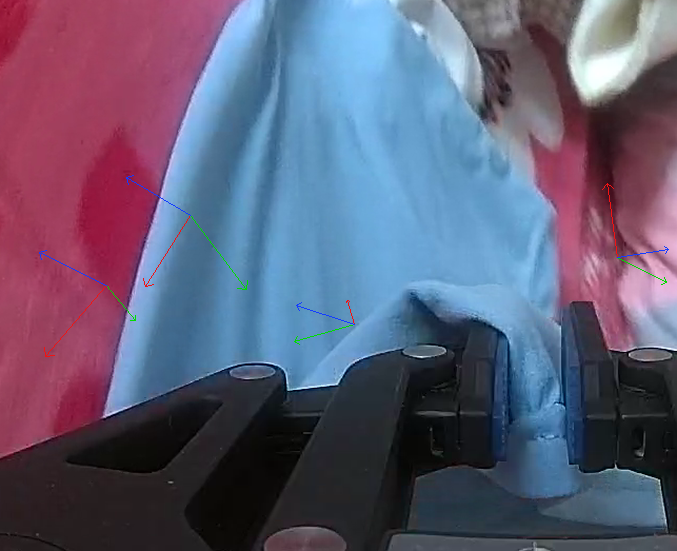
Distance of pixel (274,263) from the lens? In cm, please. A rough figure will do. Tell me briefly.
Looking through the camera, pixel (274,263) is about 29 cm away.
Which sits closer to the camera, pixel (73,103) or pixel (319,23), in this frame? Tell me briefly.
Comparing how far pixel (73,103) and pixel (319,23) are from the camera, the nearer is pixel (73,103).
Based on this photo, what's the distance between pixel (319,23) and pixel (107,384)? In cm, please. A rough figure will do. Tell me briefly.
Pixel (319,23) and pixel (107,384) sit about 20 cm from each other.
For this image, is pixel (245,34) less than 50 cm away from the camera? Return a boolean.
true
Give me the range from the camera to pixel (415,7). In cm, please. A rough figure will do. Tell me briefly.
From the viewpoint of this photo, pixel (415,7) is 40 cm away.
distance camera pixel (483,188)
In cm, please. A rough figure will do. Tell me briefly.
The z-distance from the camera to pixel (483,188) is 40 cm.
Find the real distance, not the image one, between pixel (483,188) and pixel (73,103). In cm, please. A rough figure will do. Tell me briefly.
The real-world distance between pixel (483,188) and pixel (73,103) is approximately 23 cm.
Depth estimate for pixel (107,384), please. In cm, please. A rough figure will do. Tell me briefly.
The z-distance from the camera to pixel (107,384) is 23 cm.
